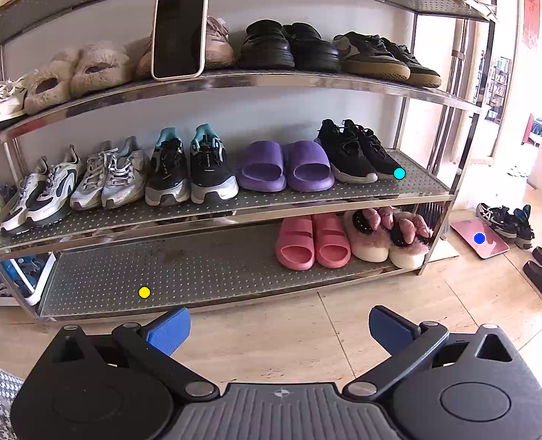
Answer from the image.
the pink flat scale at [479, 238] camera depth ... 99 centimetres
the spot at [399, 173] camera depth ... 62 centimetres
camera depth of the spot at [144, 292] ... 70 centimetres
